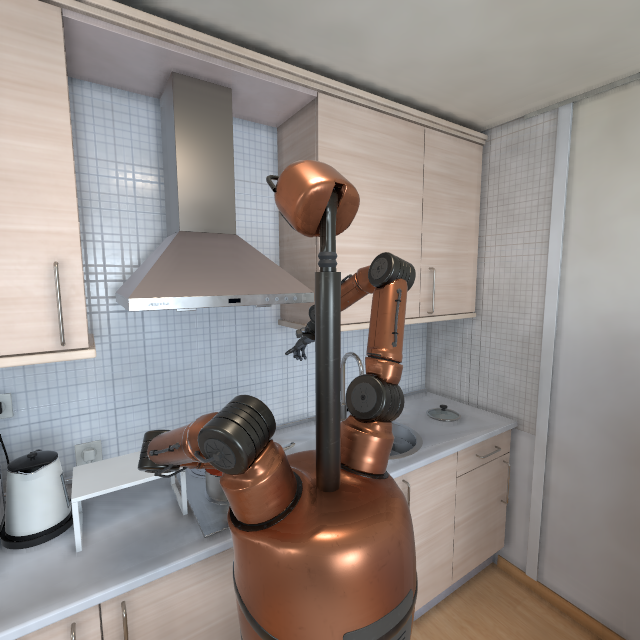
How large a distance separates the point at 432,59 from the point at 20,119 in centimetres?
129.5

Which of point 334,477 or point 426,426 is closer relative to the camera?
point 334,477

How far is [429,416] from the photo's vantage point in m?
1.92

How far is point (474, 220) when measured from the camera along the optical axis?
6.379ft

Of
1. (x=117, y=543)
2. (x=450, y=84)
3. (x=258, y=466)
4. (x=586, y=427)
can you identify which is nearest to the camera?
(x=258, y=466)

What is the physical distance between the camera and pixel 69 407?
1310mm

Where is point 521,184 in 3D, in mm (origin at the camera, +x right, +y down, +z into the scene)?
(997, -671, 1777)

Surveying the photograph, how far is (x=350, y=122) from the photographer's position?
56.91 inches

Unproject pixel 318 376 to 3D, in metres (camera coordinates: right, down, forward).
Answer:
(-0.003, 0.112, 0.709)

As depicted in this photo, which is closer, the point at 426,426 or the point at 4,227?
the point at 4,227

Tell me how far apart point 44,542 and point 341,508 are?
0.94 m

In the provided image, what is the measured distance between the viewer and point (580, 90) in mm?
1511

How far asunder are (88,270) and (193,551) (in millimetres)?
1003

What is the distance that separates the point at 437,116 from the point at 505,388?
4.695 ft

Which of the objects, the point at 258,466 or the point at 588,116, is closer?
the point at 258,466

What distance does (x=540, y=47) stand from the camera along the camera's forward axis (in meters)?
1.23

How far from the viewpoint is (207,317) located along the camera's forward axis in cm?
155.2

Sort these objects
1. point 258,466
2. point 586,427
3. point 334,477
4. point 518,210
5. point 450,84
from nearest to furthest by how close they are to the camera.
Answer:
point 258,466
point 334,477
point 450,84
point 586,427
point 518,210

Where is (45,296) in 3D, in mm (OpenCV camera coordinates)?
(-739, -63, 966)

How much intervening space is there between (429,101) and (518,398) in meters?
1.51

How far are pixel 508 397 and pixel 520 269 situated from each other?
67.4cm

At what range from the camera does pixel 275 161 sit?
1.65 meters

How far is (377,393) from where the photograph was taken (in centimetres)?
81.4
